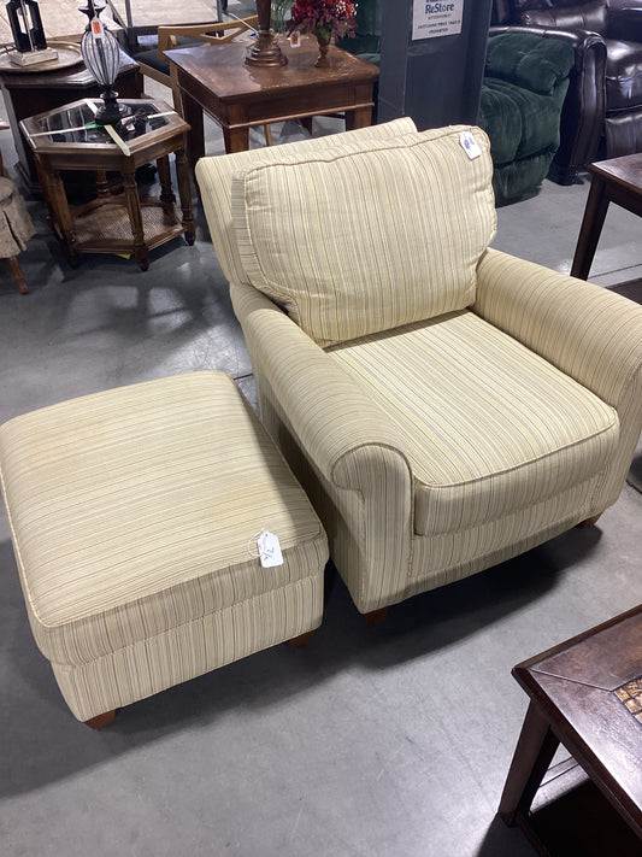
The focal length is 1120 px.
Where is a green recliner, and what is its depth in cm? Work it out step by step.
Position in the image: (523, 109)
Endpoints: (514, 200), (530, 34)
Apparent size = √((530 − 514)² + (200 − 34)²) = 167 px
Physical size ≈ 60.3 cm
Depth = focal length × physical size ÷ apparent size = 1120 × 60.3 ÷ 167 = 404.4 cm
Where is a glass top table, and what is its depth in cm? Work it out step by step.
Position in the image: (118, 157)
Endpoints: (54, 109), (189, 244)
Apparent size = √((189 − 54)² + (244 − 109)²) = 191 px
Physical size ≈ 59.9 cm
Depth = focal length × physical size ÷ apparent size = 1120 × 59.9 ÷ 191 = 351.2 cm
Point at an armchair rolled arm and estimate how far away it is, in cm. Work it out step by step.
Position in the image: (336, 450)
Endpoints: (249, 286), (404, 594)
Apparent size = √((404 − 249)² + (594 − 286)²) = 345 px
Physical size ≈ 71.2 cm
Depth = focal length × physical size ÷ apparent size = 1120 × 71.2 ÷ 345 = 231.1 cm
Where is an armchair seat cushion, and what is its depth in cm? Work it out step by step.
Position in the image: (481, 420)
Endpoints: (334, 347), (589, 475)
Apparent size = √((589 − 334)² + (475 − 347)²) = 285 px
Physical size ≈ 62.2 cm
Depth = focal length × physical size ÷ apparent size = 1120 × 62.2 ÷ 285 = 244.4 cm
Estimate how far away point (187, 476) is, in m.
2.370
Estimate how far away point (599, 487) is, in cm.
258.4
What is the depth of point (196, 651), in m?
2.321
